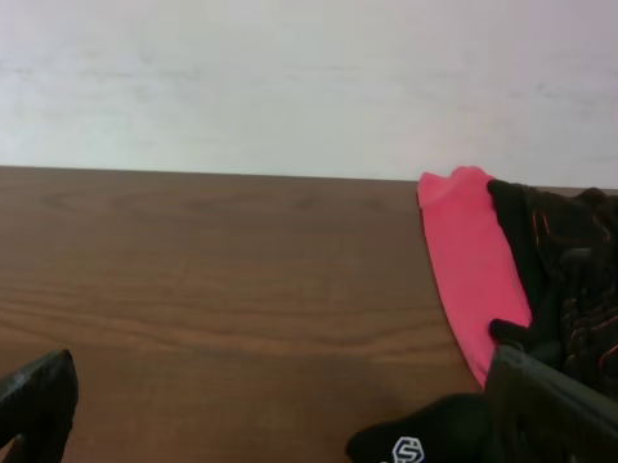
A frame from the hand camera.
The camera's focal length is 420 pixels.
**Question:** Which object has the greater depth, the point at column 446, row 125 or the point at column 250, row 287?
(A) the point at column 446, row 125 (B) the point at column 250, row 287
**Answer:** A

**Question:** How far do you reckon the white wall at column 282, row 77 is from the point at column 346, row 270?
(A) 40.1 centimeters (B) 60.7 centimeters (C) 26.5 centimeters
**Answer:** C

**Question:** Is the point at column 538, row 44 nearer the camera than the point at column 346, row 270, or is it the reverse?
(A) the point at column 538, row 44 (B) the point at column 346, row 270
**Answer:** B

